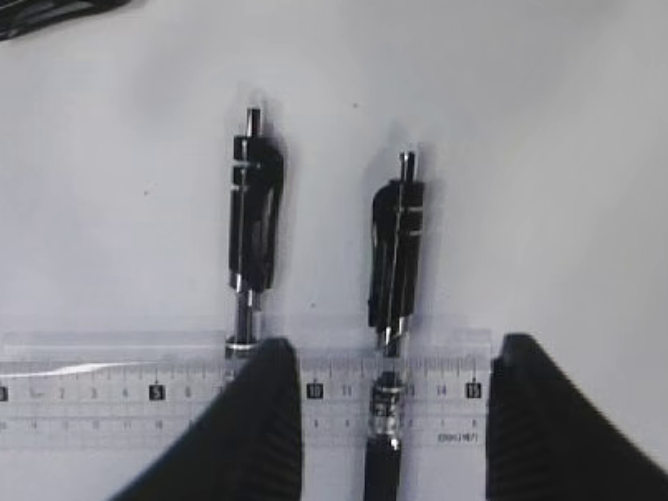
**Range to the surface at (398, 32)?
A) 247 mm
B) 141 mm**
A

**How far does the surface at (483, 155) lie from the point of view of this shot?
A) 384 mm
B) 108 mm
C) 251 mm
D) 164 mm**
C

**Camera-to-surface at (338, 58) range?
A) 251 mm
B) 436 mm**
A

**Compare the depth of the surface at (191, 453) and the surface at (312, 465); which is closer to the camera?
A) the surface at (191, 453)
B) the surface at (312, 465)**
A

